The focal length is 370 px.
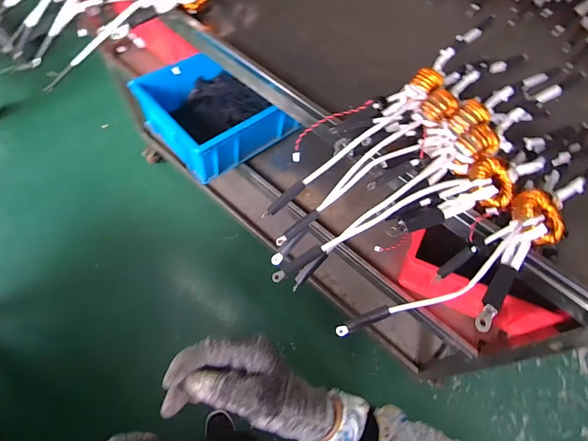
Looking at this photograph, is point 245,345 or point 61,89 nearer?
point 245,345

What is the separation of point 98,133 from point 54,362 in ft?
3.48

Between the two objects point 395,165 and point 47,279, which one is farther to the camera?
point 47,279

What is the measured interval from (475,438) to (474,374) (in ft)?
0.64

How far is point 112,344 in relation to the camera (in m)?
1.39

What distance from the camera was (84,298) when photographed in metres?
1.41

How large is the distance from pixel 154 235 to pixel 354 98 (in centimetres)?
114.5

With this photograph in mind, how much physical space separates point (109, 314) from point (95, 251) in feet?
0.85

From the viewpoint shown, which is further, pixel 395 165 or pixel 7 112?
pixel 7 112

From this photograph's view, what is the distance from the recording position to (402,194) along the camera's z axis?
526mm

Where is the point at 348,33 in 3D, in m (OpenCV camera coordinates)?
(0.118, -0.403, 0.803)

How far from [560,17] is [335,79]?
46.7 cm

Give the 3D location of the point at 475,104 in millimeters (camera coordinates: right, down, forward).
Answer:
(291, -186, 594)

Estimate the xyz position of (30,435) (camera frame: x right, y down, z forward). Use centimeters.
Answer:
(-86.3, 70.4, 122.0)

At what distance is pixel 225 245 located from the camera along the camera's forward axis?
152.1 cm

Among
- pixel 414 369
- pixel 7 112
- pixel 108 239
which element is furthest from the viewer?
pixel 7 112

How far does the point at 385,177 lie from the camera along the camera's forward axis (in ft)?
1.90

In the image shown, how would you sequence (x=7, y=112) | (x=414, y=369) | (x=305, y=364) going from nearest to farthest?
1. (x=414, y=369)
2. (x=305, y=364)
3. (x=7, y=112)

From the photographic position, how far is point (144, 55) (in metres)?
1.18

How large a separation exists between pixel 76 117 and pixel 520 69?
73.29 inches

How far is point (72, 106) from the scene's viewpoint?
1.79 meters

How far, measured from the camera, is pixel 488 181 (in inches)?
21.12

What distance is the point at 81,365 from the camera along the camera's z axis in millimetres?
1340
